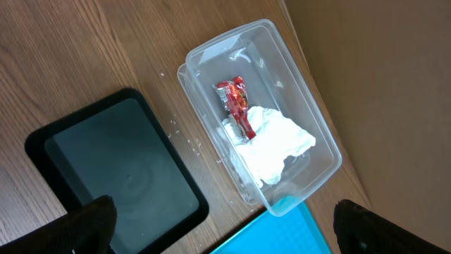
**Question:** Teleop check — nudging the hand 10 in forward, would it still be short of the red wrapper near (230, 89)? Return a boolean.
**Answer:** True

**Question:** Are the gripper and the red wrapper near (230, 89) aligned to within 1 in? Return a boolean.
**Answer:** False

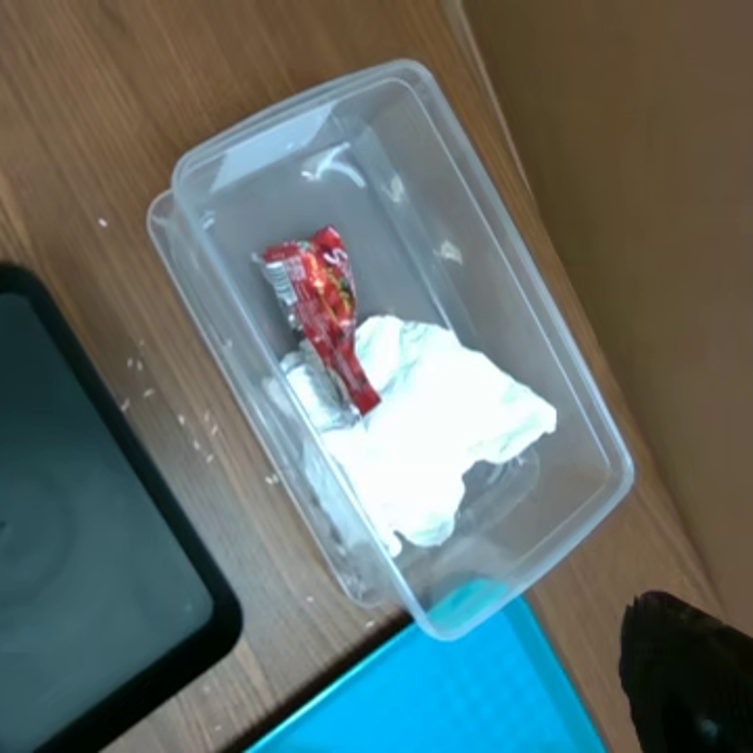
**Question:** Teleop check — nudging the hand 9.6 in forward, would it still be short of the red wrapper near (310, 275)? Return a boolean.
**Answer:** True

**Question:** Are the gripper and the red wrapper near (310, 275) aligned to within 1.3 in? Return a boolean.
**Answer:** False

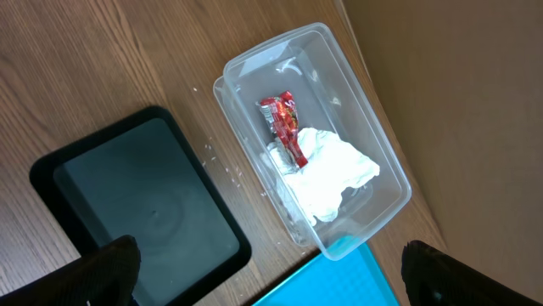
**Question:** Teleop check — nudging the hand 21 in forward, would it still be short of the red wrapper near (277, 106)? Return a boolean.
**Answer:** False

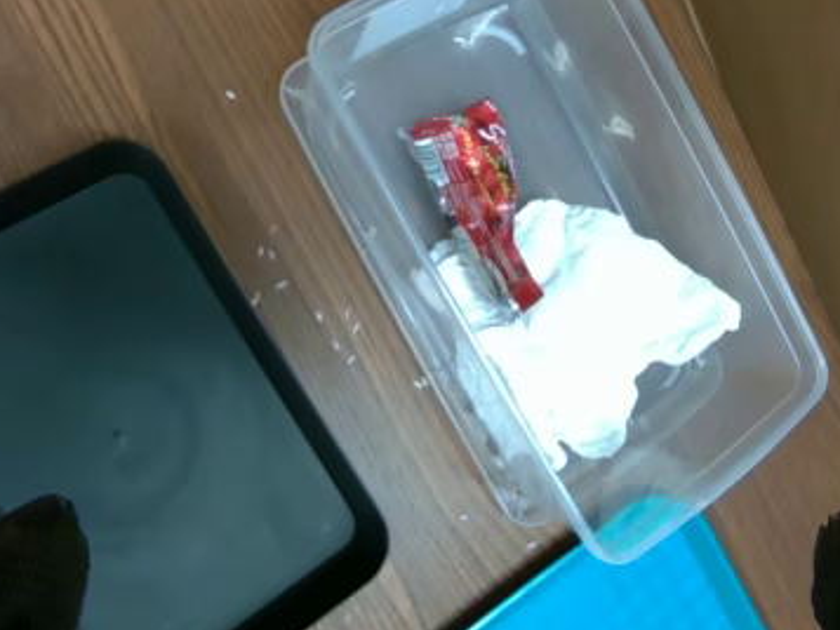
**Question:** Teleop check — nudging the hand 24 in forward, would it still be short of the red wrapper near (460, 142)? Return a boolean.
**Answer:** False

